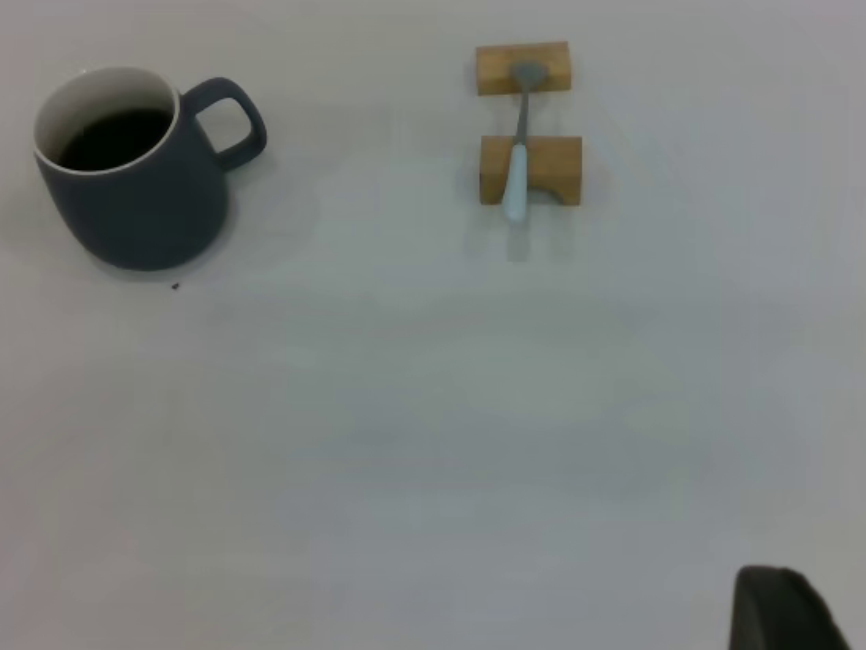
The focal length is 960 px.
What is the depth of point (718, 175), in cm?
59.4
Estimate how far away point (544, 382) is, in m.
0.53
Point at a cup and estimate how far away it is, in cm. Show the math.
Position in the image: (131, 190)
Opposite edges: (135, 270), (156, 74)
Size in the image = sqrt((156 - 135)^2 + (270 - 74)^2) = 197 px
Physical size ≈ 11.3 cm
Depth = focal length * physical size / size in the image = 960 * 11.3 / 197 = 55.1 cm
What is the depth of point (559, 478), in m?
0.50
